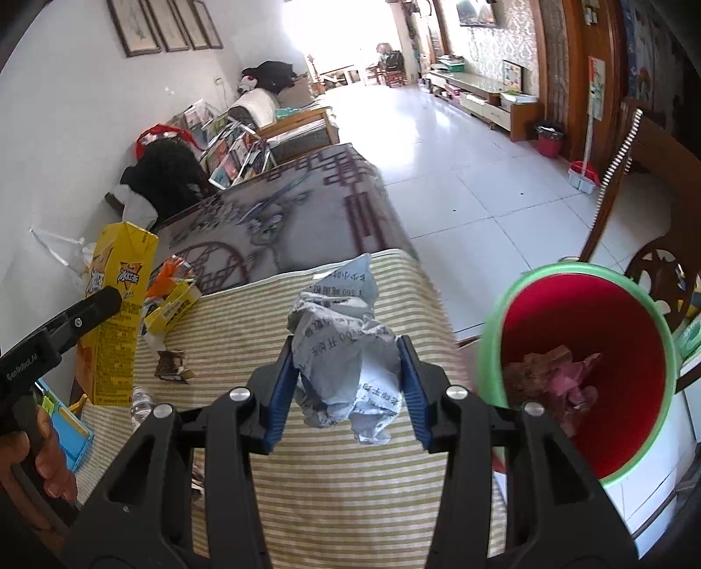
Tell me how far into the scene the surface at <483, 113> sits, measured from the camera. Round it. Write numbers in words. Two hundred seven centimetres.
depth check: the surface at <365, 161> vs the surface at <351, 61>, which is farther The surface at <351, 61>.
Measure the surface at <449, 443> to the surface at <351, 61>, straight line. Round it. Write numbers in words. Five hundred sixty-eight centimetres.
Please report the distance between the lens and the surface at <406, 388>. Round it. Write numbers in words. Nine centimetres.
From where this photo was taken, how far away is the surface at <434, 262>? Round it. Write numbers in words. One hundred twenty-eight centimetres.
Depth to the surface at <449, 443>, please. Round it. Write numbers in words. Six centimetres.
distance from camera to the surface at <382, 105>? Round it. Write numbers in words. Three hundred nineteen centimetres.
